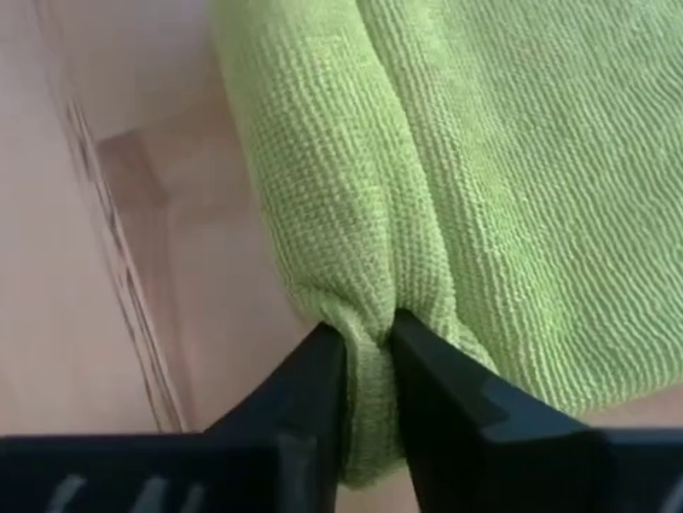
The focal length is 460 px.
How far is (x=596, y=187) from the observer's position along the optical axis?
0.14m

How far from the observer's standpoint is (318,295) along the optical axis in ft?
0.32

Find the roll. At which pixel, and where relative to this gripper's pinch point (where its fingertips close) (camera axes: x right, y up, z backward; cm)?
[376,291], offset (0.2, 1.2, 1.4)

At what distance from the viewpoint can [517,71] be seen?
14.3 centimetres

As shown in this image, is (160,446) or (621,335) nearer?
(160,446)

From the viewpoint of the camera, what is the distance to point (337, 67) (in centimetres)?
10.6

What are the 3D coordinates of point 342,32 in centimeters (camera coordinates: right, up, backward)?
(0.0, 5.4, -11.1)

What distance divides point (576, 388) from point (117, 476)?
11.7cm

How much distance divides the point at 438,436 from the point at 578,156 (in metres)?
0.10

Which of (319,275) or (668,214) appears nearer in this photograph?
(319,275)

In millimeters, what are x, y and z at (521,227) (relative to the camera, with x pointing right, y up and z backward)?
(49, 8, -128)

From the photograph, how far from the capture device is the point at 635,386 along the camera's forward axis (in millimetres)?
123

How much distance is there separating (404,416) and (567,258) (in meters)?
0.07

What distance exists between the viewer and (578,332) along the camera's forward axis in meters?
0.12

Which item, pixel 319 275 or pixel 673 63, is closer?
pixel 319 275

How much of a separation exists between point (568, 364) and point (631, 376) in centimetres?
1.8

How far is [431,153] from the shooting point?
0.12m

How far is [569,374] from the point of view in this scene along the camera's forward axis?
121 mm
